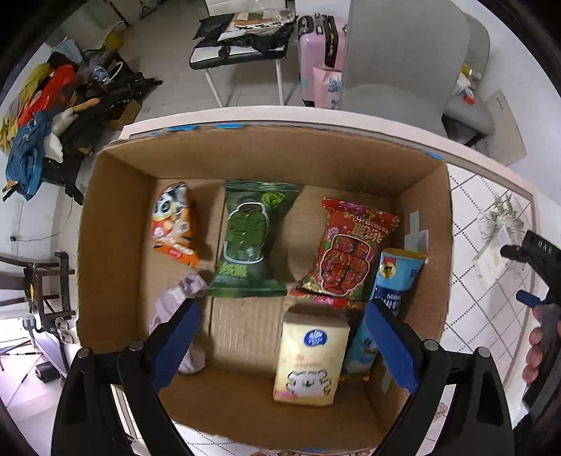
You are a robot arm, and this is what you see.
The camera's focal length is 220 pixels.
Looking at the point at [305, 161] and the point at [221, 91], the camera sits closer to the point at [305, 161].
Looking through the camera, the cardboard box at pixel [116, 246] is about 206 millimetres away.
Going straight from the point at [235, 326] to the cardboard box at pixel [116, 246] covers 178 millimetres.
In this image, the depth of the point at [240, 306] is roughly 235 millimetres.
Between the point at [153, 266] and the point at [448, 214], the one more in the foreground is the point at [448, 214].
When the point at [211, 133] and the point at [235, 326] are compared by distance to the camera, the closer is the point at [211, 133].
